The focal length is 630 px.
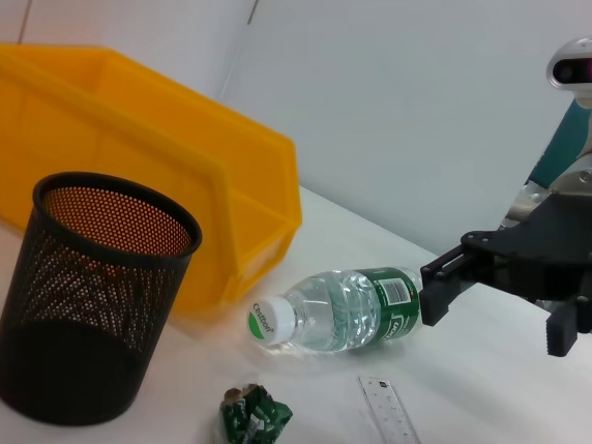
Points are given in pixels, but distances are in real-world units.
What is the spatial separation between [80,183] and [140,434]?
0.441ft

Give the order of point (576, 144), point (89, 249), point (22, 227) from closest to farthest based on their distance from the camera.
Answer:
1. point (89, 249)
2. point (22, 227)
3. point (576, 144)

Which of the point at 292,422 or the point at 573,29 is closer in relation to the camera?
the point at 292,422

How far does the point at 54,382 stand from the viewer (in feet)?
1.004

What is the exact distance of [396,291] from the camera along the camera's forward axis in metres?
0.496

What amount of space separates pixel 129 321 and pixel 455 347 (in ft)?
1.179

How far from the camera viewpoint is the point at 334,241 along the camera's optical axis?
0.698 metres

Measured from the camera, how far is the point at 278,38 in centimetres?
80.6

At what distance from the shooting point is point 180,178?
399 mm

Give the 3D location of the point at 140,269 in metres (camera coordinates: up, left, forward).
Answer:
(-0.022, 0.071, 0.288)

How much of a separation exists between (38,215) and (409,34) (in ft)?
1.905

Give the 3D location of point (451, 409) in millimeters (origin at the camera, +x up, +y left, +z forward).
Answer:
(-141, -117, 478)

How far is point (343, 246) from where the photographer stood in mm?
691

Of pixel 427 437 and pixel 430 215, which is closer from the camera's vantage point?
pixel 427 437

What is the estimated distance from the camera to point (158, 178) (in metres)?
0.405

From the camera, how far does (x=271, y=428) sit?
0.333 meters

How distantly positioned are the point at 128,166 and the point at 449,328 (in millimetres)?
354

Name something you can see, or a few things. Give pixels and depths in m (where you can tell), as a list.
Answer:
- yellow trash can (134,163): 0.408 m
- bottle (335,309): 0.455 m
- ruler (392,417): 0.436 m
- black mesh pen holder (85,297)
